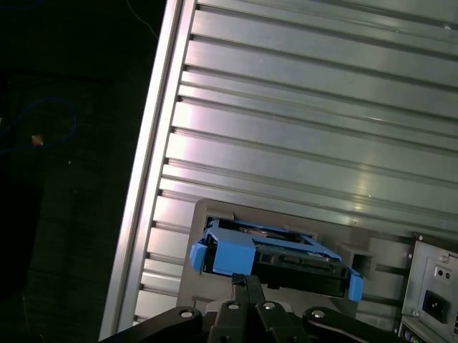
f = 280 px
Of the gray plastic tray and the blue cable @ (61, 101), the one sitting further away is the blue cable.
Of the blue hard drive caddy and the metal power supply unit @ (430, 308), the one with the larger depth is the metal power supply unit.
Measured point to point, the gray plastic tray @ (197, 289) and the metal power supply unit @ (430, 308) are 26.6 cm apart.
